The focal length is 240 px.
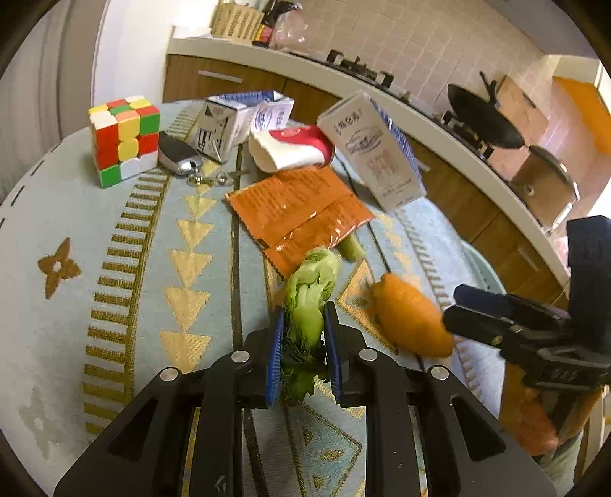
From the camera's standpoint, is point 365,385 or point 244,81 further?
point 244,81

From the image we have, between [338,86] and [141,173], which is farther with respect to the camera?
[338,86]

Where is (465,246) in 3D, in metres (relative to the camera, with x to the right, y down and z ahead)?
(0.378, -0.017, 0.464)

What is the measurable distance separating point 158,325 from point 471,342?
27.8 centimetres

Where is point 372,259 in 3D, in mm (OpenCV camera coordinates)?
(59, 5, 204)

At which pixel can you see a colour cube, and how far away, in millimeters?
(124,138), 120 millimeters

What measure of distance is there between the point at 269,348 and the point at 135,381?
7.5 cm

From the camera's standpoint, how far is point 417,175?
0.718ft

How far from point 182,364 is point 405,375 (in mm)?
102

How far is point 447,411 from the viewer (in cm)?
4.6

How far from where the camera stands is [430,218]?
31.4 cm

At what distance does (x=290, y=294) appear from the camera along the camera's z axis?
0.397ft

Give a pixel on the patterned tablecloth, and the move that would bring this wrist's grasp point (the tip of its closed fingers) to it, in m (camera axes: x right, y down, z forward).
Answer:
(134, 268), offset (-0.104, -0.026, -0.016)

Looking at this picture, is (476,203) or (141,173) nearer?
(141,173)

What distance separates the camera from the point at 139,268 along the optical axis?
0.12 m

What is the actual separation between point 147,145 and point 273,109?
0.15 m

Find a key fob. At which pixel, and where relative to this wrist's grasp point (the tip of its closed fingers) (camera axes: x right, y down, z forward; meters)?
(178, 153), offset (-0.111, -0.122, 0.040)

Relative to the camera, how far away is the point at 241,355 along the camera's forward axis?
7.9 centimetres

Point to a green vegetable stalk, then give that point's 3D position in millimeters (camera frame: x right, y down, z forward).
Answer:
[309, 294], at (2, 21, 119)

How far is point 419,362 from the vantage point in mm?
153

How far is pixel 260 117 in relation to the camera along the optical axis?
23.7cm

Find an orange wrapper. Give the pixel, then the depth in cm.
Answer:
[298, 210], 18.0 cm
